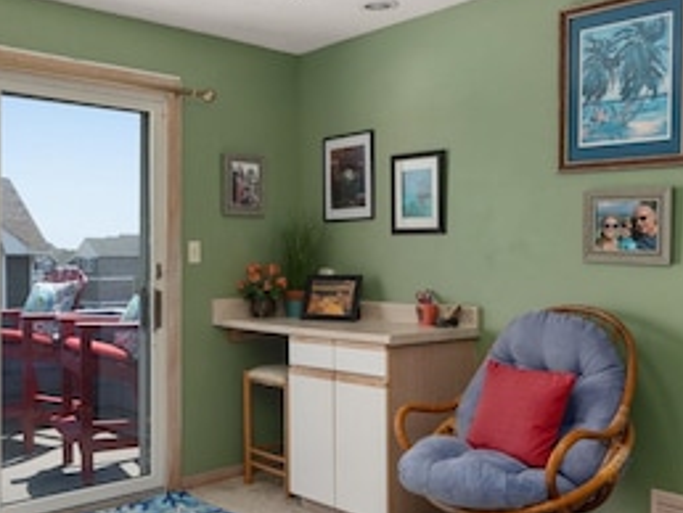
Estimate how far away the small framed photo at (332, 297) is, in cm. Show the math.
Opposite edges: (303, 297), (361, 297)
Real size ≈ 31.1 cm
Size in pixels = 361 - 303 = 58 px
Focal length ≈ 800 px
Distance = focal length · real size / size in pixels = 800 · 31.1 / 58 = 429.0 cm
